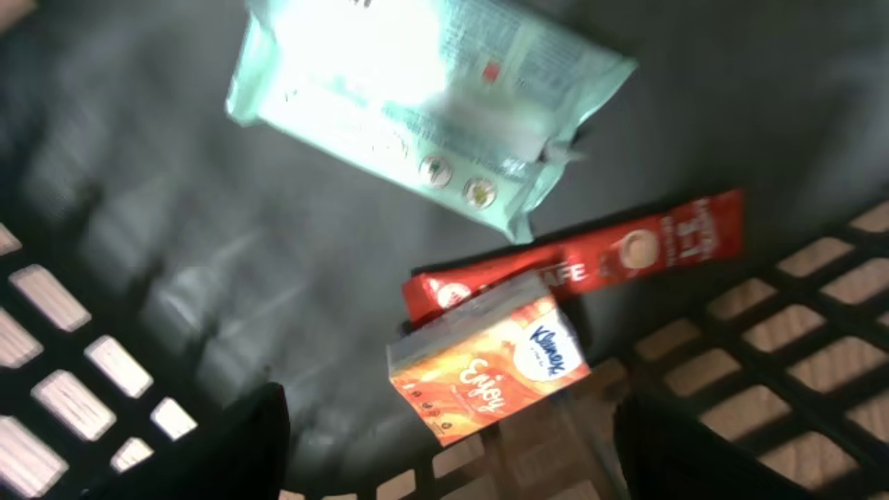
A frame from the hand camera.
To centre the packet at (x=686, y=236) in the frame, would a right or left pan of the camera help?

right

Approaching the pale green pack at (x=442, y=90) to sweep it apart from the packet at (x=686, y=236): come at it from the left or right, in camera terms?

right

